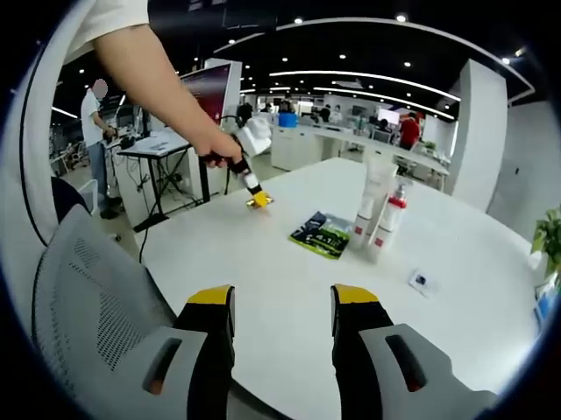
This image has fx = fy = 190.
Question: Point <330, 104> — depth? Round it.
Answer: Maybe 499 centimetres.

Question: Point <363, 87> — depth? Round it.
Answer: Maybe 453 centimetres.

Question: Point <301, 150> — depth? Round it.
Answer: Maybe 287 centimetres.

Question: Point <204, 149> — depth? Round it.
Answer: Maybe 31 centimetres.

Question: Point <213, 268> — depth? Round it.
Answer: Maybe 30 centimetres.

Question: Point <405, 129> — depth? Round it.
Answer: Maybe 300 centimetres.

